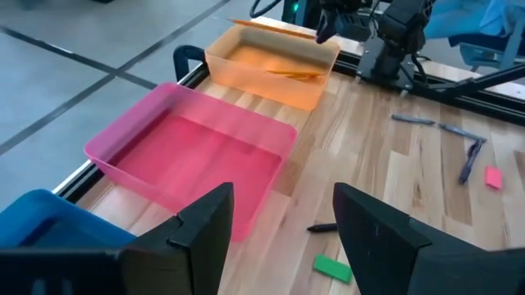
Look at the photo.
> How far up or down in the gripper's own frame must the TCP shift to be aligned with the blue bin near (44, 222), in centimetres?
You'd move 15.0 cm down.
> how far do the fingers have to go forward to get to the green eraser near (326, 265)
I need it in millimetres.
Estimated 171 mm.
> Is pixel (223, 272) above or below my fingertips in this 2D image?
In the 2D image, pixel (223, 272) is below the fingertips.
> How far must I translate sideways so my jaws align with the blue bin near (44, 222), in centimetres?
Close to 29.7 cm to the left.
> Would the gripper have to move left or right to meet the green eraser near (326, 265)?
Right, I think.
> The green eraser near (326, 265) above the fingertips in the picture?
No.
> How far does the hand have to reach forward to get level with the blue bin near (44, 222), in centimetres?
That'd be 19.1 cm.
